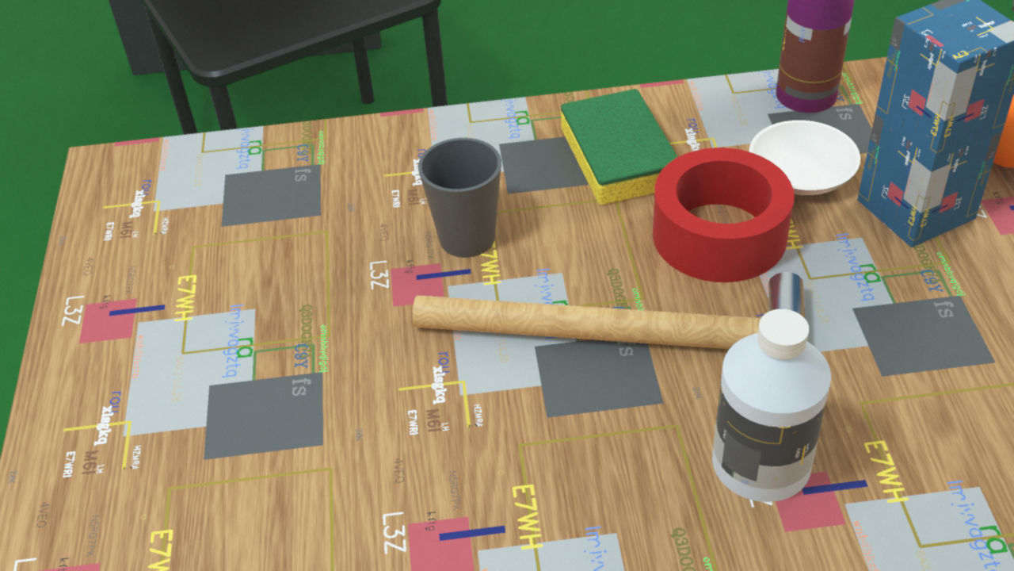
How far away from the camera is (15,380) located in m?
2.079

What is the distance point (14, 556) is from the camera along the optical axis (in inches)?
32.20

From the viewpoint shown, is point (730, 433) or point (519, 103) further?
point (519, 103)

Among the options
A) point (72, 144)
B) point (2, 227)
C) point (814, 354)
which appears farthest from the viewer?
point (72, 144)

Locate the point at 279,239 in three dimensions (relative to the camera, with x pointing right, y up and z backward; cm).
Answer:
(-19.3, 3.9, -102.6)

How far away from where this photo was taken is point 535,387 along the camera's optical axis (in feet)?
2.947

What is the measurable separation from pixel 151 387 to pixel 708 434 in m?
0.417

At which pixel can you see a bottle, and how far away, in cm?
(770,409), 75.1 cm

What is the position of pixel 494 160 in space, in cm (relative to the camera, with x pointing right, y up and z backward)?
(-1.0, 10.0, -96.8)

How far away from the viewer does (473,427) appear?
87.5 cm

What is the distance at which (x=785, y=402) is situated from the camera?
0.749 m

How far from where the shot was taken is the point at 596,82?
259.0 centimetres

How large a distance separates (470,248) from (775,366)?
12.67 inches

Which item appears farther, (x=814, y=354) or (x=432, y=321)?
(x=432, y=321)

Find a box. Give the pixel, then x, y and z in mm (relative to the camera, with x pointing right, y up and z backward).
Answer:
(939, 117), at (318, 123, -892)

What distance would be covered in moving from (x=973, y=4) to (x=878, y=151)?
13.3cm

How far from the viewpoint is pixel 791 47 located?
1073mm

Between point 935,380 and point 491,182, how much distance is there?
362mm

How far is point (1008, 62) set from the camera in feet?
2.885
